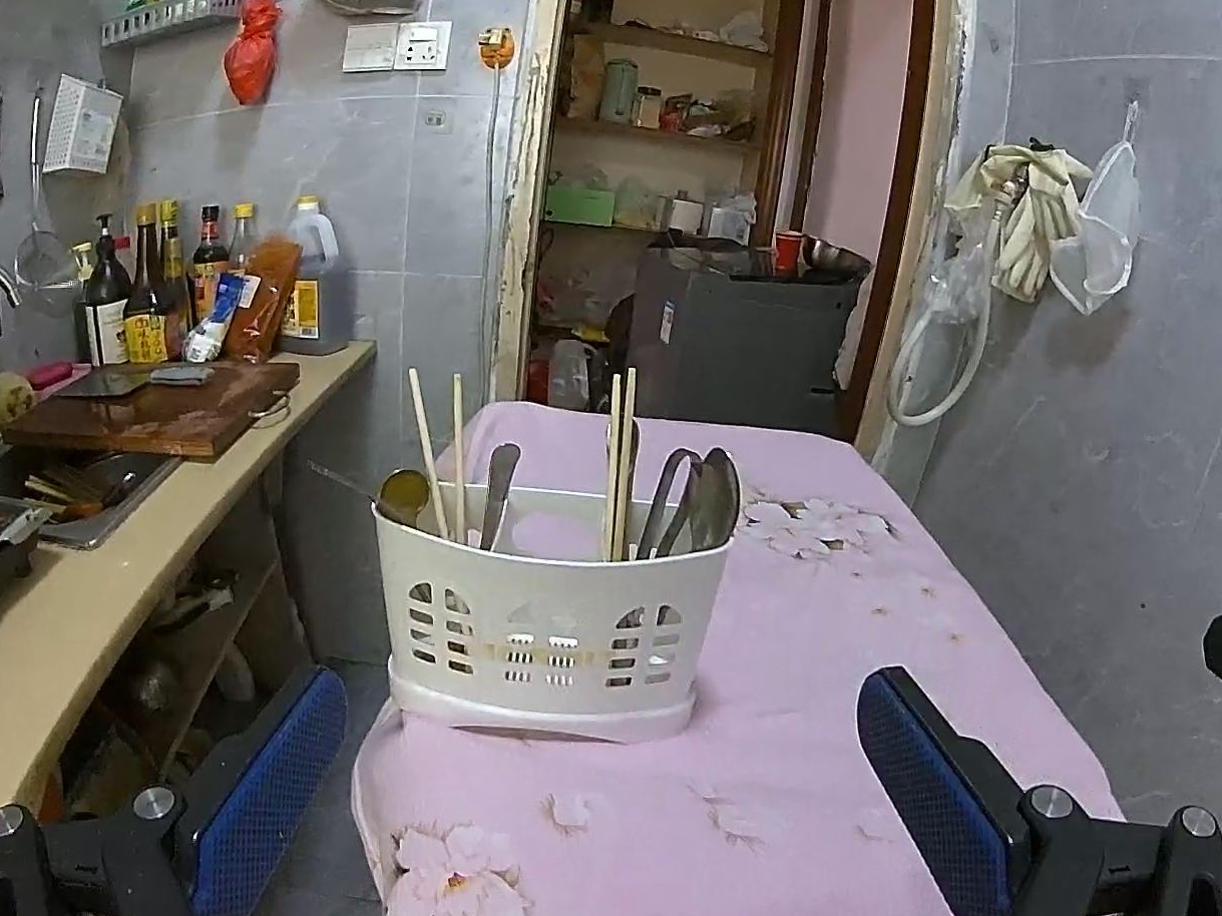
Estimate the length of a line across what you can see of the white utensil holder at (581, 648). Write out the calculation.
Actual size ≈ 17.5 cm
Opposite edges: (384, 597), (707, 628)
Apparent size = √((707 - 384)² + (628 - 597)²) = 324 px
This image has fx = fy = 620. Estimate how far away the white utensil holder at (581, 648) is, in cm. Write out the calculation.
Depth = focal length · actual size / apparent size = 620 · 17.5 / 324 = 33.5 cm
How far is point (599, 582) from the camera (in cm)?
29.4
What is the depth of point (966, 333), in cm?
94.3
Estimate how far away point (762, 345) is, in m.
1.402
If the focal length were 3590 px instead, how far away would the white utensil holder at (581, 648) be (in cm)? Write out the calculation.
Depth = focal length · actual size / apparent size = 3590 · 17.5 / 324 = 193.9 cm
